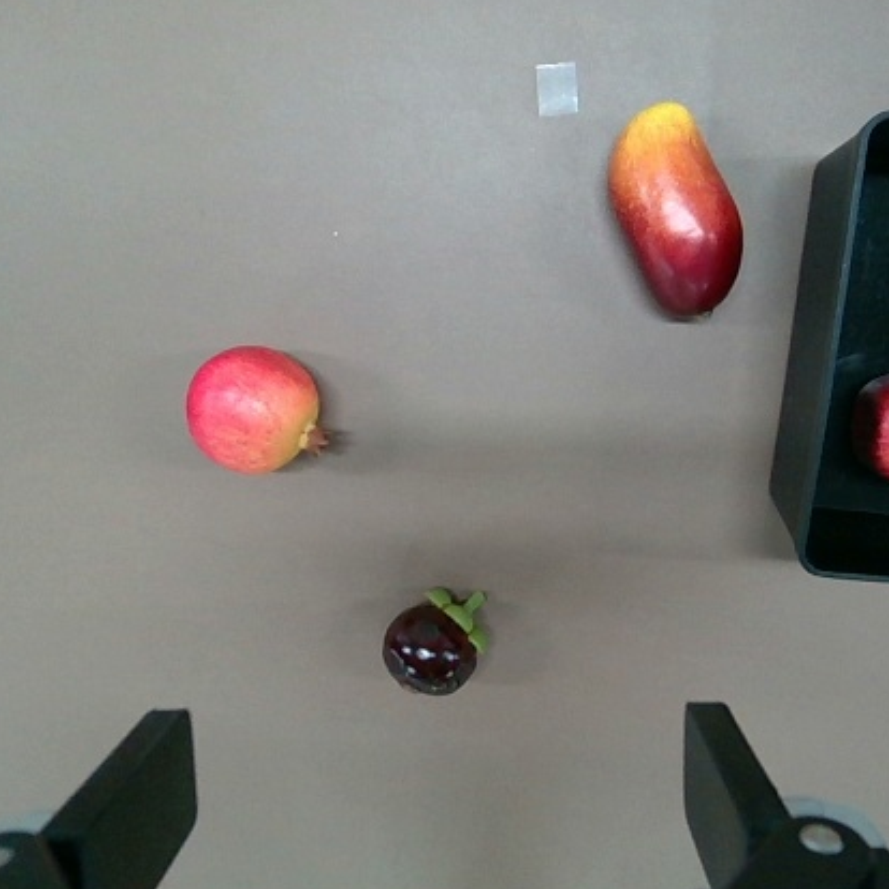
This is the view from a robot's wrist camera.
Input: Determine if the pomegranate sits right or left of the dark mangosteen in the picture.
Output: left
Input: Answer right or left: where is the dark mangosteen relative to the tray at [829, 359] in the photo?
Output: left
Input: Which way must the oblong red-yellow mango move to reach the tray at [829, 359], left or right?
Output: right
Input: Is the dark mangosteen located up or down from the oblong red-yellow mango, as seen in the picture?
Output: down
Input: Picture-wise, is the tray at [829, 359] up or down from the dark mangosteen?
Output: up
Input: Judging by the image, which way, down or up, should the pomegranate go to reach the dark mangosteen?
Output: down
